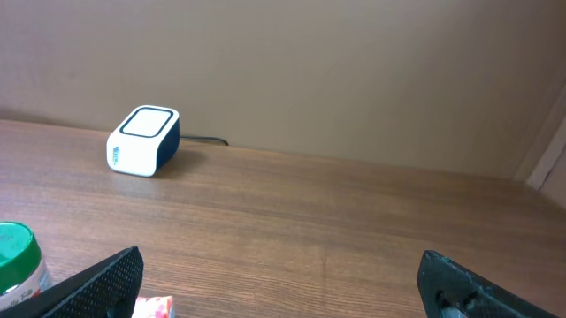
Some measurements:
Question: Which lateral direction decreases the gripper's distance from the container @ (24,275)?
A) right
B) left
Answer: B

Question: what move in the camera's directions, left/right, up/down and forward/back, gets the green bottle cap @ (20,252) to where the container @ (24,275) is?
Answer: 0.1 cm right / 1.8 cm down / 0.2 cm forward.

